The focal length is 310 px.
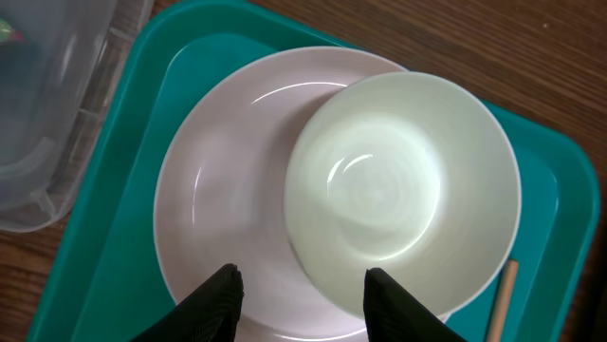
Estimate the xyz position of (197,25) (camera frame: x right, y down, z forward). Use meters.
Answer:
(-0.060, -0.083, 0.173)

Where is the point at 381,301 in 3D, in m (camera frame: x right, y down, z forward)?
(0.019, 0.033, 0.077)

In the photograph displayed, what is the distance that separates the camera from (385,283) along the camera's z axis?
0.08m

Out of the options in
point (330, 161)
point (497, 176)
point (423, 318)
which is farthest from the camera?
point (330, 161)

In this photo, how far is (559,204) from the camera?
211 millimetres

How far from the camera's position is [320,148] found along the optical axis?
185 millimetres

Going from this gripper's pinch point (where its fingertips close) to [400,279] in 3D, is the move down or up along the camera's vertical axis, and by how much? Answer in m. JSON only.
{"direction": "down", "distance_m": 0.029}

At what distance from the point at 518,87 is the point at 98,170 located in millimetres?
270

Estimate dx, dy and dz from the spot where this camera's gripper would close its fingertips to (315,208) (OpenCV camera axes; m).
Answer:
(0.008, -0.012, 0.091)

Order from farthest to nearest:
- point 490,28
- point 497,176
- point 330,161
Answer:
1. point 490,28
2. point 330,161
3. point 497,176

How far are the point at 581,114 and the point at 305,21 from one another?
0.21 m

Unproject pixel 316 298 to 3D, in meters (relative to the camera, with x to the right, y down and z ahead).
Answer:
(0.007, 0.077, 0.188)

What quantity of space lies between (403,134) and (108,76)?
0.17 meters

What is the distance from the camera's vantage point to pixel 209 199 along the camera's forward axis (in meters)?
0.18

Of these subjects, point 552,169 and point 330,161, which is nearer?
point 330,161

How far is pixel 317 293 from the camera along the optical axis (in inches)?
7.40

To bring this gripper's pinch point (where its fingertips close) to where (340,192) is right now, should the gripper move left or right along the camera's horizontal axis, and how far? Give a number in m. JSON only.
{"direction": "right", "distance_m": 0.023}

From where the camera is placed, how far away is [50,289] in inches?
6.32

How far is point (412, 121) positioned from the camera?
0.18 m

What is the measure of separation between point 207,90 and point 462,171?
158mm

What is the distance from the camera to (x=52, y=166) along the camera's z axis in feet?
0.54

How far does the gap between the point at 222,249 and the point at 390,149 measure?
117mm

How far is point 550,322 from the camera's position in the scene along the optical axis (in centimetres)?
20.1

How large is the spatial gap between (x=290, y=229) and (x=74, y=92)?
141 millimetres

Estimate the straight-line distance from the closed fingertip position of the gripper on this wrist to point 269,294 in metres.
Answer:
0.10

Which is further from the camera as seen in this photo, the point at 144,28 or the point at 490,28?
the point at 490,28
